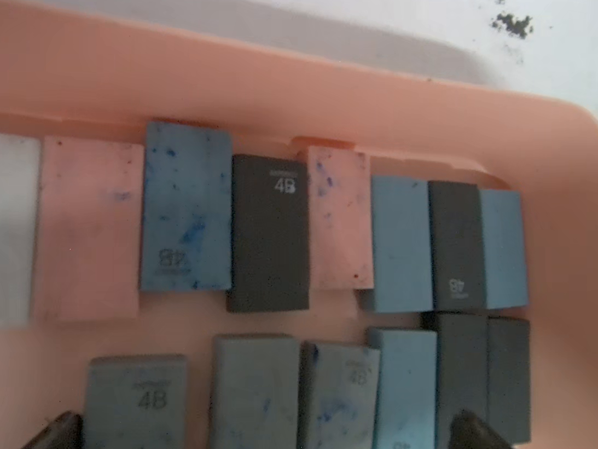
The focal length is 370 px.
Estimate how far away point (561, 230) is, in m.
0.14
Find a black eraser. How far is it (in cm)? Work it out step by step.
Pixel: (269, 182)
Opposite edges: (232, 233), (308, 236)
Span in the image = √((308 − 232)² + (236 − 233)²) = 76 px
Real span ≈ 2.5 cm
Distance from the camera = focal length × real span ÷ span in the image = 370 × 2.5 ÷ 76 = 12.2 cm
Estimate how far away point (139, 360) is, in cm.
9.8
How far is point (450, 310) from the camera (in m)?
0.14
